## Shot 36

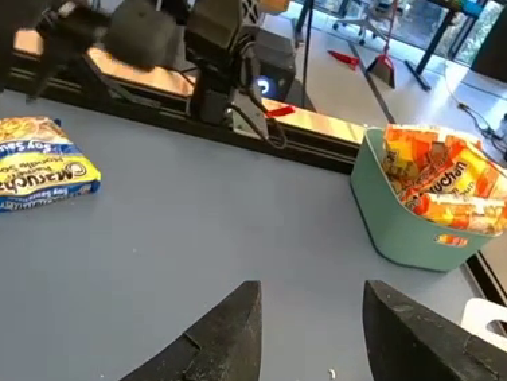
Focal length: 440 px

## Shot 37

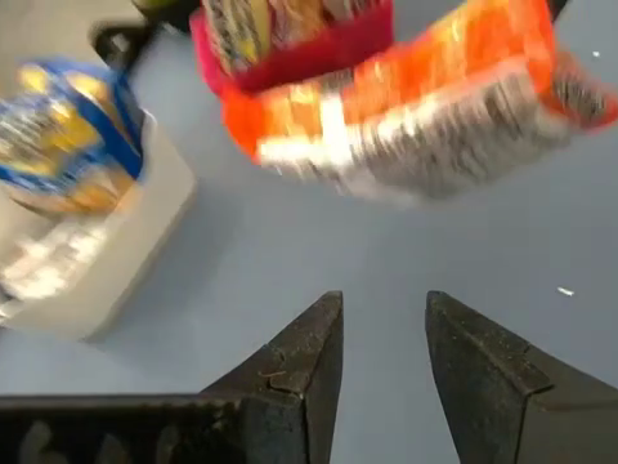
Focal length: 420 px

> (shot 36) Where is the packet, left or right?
left
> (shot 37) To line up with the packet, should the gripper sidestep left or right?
left
